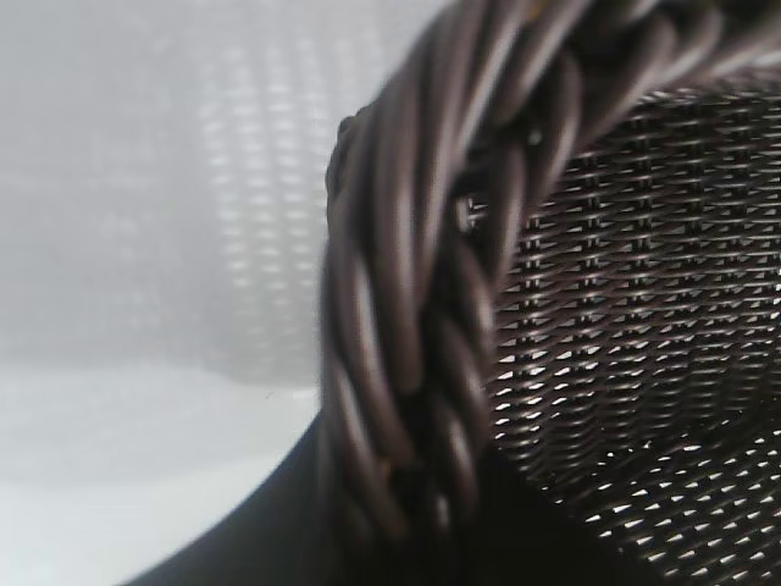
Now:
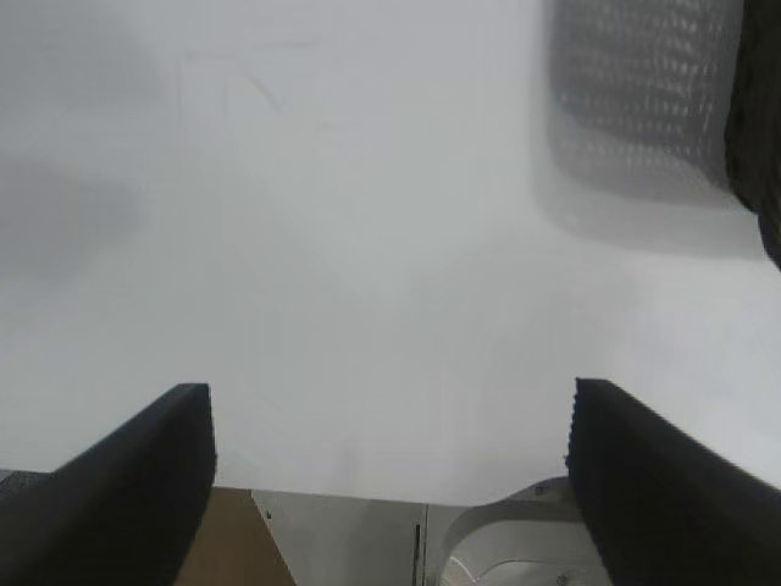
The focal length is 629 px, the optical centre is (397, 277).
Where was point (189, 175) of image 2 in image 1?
out of view
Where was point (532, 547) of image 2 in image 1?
out of view
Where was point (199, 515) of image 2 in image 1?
on the gripper
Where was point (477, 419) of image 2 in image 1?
out of view
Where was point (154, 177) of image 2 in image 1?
out of view
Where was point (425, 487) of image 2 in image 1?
out of view
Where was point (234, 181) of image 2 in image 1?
out of view
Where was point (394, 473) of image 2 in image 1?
out of view
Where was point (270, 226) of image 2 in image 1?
out of view
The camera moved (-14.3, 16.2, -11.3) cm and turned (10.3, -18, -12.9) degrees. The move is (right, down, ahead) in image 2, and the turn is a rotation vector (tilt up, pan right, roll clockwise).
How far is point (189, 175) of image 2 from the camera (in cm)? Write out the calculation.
In image 1: out of view, so can't triangulate
Depth by eye ≈ 33.6 cm
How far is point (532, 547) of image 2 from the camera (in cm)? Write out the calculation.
In image 1: out of view, so can't triangulate
Depth by eye ≈ 35.0 cm
